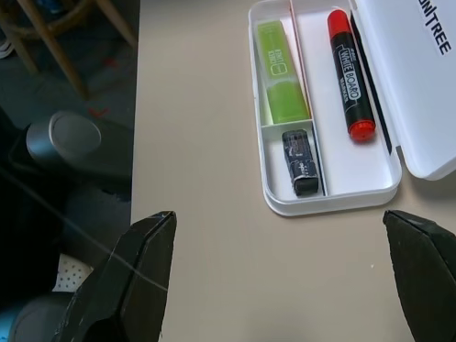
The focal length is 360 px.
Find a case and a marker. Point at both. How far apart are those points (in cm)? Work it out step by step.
Case: at (446, 102), depth ~ 20.5 cm
Marker: at (361, 123), depth ~ 23.8 cm
Difference in the image plane ~ 4.0 cm
Depth difference = 23.8 - 20.5 = 3.3 cm
Straight-line distance = sqrt(difference in the image plane**2 + depth difference**2) = sqrt(4.0**2 + 3.3**2) = 5.2 cm
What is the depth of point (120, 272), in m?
0.084
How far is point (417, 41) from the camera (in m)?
0.232
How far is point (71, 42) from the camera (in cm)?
147.7
